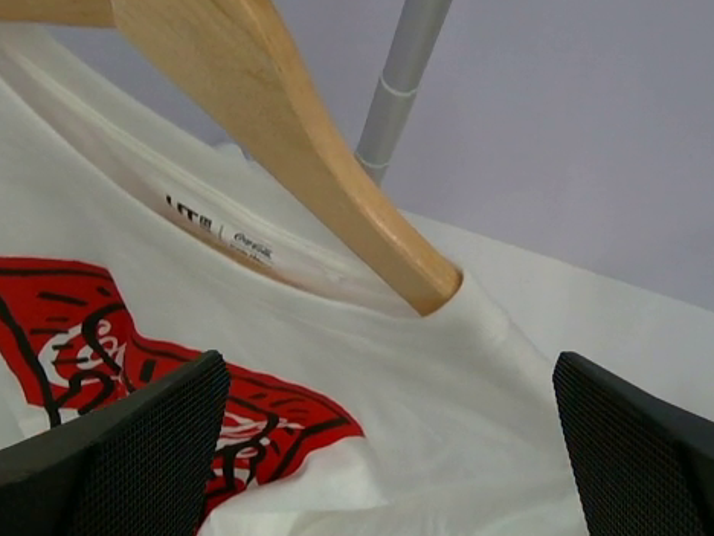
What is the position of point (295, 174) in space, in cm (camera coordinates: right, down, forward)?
(-1.8, -2.7, 17.6)

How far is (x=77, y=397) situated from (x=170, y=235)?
23.8cm

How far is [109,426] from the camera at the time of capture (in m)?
0.098

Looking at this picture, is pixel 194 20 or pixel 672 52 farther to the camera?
pixel 672 52

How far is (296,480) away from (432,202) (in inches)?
14.36

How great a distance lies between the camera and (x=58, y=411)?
426 millimetres

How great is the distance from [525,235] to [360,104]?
24.8 cm

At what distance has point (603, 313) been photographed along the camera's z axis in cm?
67.1

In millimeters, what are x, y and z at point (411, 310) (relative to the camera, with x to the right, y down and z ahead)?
(19, 15, 208)

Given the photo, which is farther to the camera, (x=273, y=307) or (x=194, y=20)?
(x=273, y=307)

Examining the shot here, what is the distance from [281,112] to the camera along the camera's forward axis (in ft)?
0.523

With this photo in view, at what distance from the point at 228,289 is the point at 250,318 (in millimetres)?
21

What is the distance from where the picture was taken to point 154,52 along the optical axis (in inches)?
6.35

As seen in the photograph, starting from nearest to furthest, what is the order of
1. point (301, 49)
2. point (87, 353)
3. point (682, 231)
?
point (87, 353) < point (301, 49) < point (682, 231)

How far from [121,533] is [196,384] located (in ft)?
0.126

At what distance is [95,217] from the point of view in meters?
0.257

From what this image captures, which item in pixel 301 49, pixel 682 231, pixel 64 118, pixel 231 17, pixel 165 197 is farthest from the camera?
pixel 682 231

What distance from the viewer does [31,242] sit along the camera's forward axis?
11.62 inches

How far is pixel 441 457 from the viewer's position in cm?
28.3

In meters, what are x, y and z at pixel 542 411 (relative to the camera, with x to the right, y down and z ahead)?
(0.070, 0.054, 0.219)

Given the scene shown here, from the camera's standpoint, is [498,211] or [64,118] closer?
[64,118]

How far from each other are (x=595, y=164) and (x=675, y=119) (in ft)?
0.267

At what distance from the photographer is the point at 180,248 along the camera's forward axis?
0.801 ft
